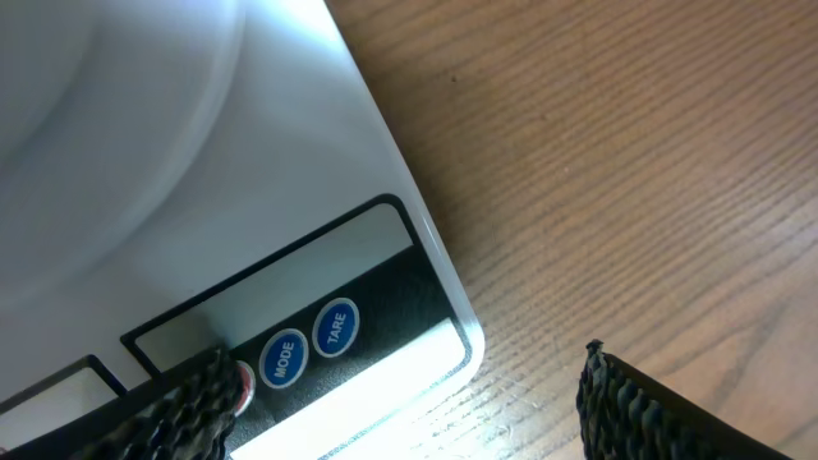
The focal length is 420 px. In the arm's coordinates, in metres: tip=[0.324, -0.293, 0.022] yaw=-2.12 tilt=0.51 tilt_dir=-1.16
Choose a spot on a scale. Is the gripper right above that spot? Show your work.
Scale: at (217, 221)
Where the gripper would land: (393, 357)
Gap right in the image: about -0.040 m
Gap up in the image: about 0.035 m
Image right, in the arm's axes = (cos(yaw), sin(yaw)) = (cos(-2.12), sin(-2.12)) = (-0.522, -0.853)
Image up, in the arm's axes = (-sin(yaw), cos(yaw)) = (0.853, -0.522)
Move = gap right * image right + gap up * image up = -0.040 * (-0.522, -0.853) + 0.035 * (0.853, -0.522) = (0.051, 0.016) m
New position = tip + move = (0.324, -0.293) + (0.051, 0.016) = (0.375, -0.277) m
Distance to move = sqrt(0.051^2 + 0.016^2) = 0.053 m
Lined up (within 0.02 m)? 0.053 >= 0.02, so no
